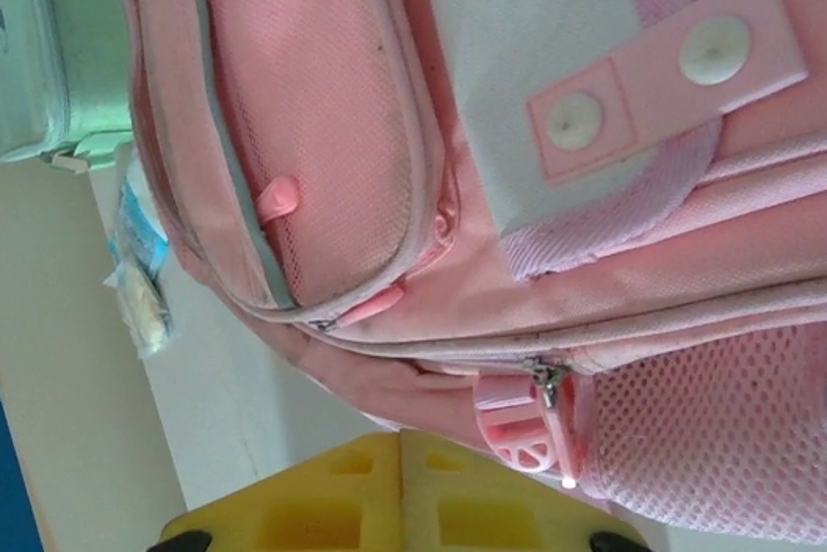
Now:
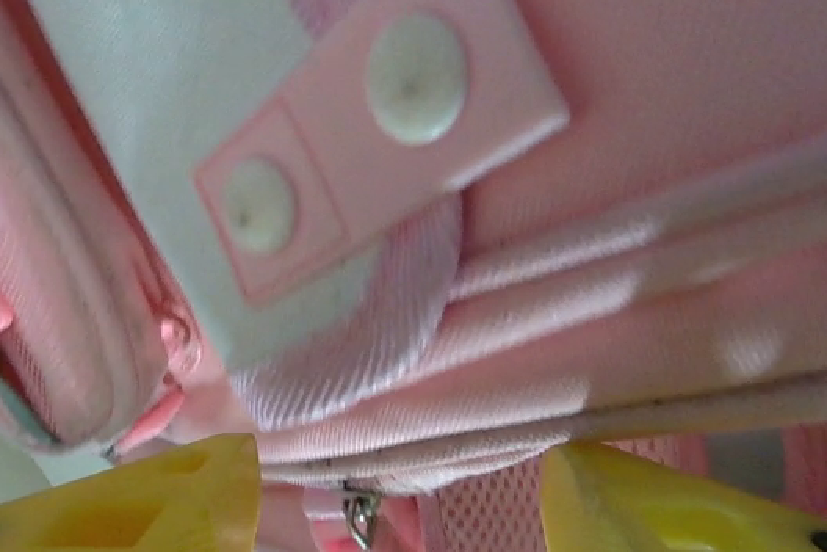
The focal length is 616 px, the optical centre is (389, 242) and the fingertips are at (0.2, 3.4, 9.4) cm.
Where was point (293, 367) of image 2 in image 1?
[571, 221]
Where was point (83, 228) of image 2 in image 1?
[423, 132]
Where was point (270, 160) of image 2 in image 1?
[590, 94]
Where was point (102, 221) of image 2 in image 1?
[433, 133]
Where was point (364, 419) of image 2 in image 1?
[592, 282]
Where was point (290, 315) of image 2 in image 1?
[574, 192]
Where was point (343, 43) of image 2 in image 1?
[666, 29]
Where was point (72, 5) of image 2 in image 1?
out of view
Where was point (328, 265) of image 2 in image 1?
[614, 160]
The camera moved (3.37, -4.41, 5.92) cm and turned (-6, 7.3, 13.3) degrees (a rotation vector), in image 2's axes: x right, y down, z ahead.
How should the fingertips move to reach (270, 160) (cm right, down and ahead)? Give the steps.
In image 1: (590, 94)
Lens distortion: small
With the camera's turn undone = (590, 94) rotated by (6, -7.3, -13.3) degrees = (466, -4)
Shift in x = 466 − 270 = 196 px
Pixels from centre = 466 − 389 = 77 px
Depth = (focal length × move right − pixels from centre × move ahead) ÷ shift = (616 × 3.37 − 77 × 5.92) ÷ 196 = (2075.92 − 455.84) ÷ 196 = 1620.08 ÷ 196 = 8.3 cm
Right of the camera = (x − centre x) × depth ÷ focal length = (270 − 389) × 8.3 ÷ 616 = -1.6 cm
Down from the camera = (y − centre y) × depth ÷ focal length = (160 − 242) × 8.3 ÷ 616 = -1.1 cm
From the fingertips = (right, down, depth) − fingertips = (-1.6, -1.1, 8.3) − (0.2, 3.4, 9.4) = (-1.8, -4.5, -1.1) cm
Between the fingers? no
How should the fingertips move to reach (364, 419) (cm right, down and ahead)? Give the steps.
In image 1: (592, 282)
Lens distortion: small
With the camera's turn undone = (592, 282) rotated by (6, -7.3, -13.3) degrees = (505, 180)
Shift in y = 180 − 419 = -239 px
Pixels from centre = 180 − 242 = -62 px
Depth = (focal length × move down − pixels from centre × move ahead) ÷ shift = (616 × (-4.41) − (-62) × 5.92) ÷ (-239) = (-2716.56 − (-367.04)) ÷ (-239) = -2349.52 ÷ (-239) = 9.8 cm
Right of the camera = (x − centre x) × depth ÷ focal length = (364 − 389) × 9.8 ÷ 616 = -0.4 cm
Down from the camera = (y − centre y) × depth ÷ focal length = (419 − 242) × 9.8 ÷ 616 = 2.8 cm
From the fingertips = (right, down, depth) − fingertips = (-0.4, 2.8, 9.8) − (0.2, 3.4, 9.4) = (-0.6, -0.6, 0.4) cm
Between the fingers? maybe
